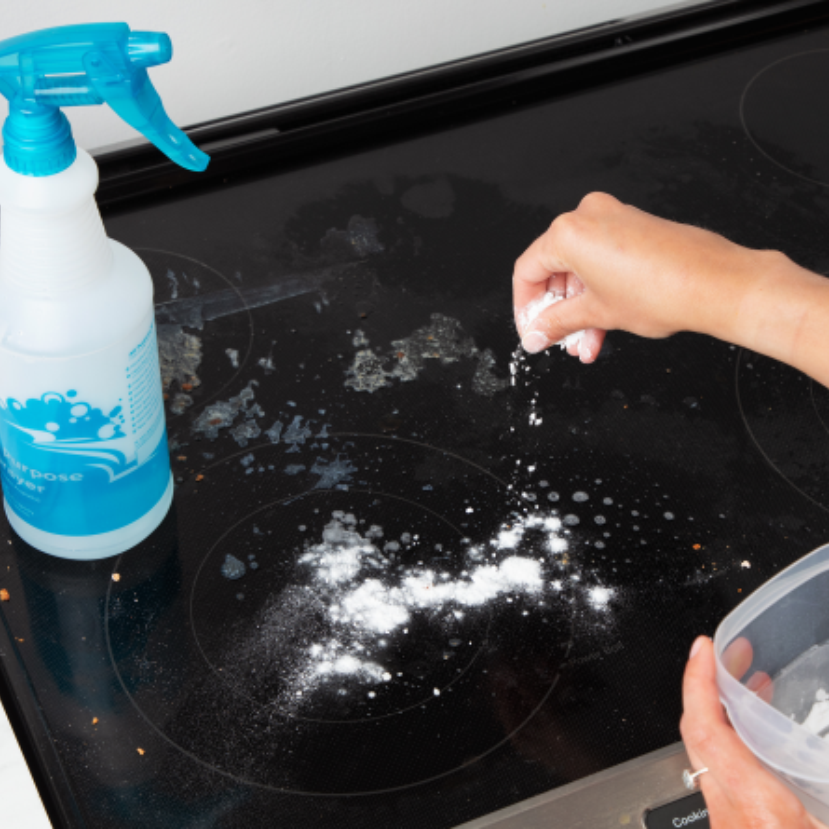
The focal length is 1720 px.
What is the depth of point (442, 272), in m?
1.118
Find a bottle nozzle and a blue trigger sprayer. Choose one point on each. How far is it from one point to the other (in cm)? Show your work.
Bottle nozzle: pixel (77, 84), depth ~ 79.7 cm
Blue trigger sprayer: pixel (71, 298), depth ~ 83.3 cm
Difference in the image plane ~ 9.7 cm
Depth difference = 83.3 - 79.7 = 3.6 cm
Total distance = sqrt(difference in the image plane**2 + depth difference**2) = sqrt(9.7**2 + 3.6**2) = 10.3 cm
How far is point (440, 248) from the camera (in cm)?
113.3
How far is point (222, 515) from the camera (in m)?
0.980
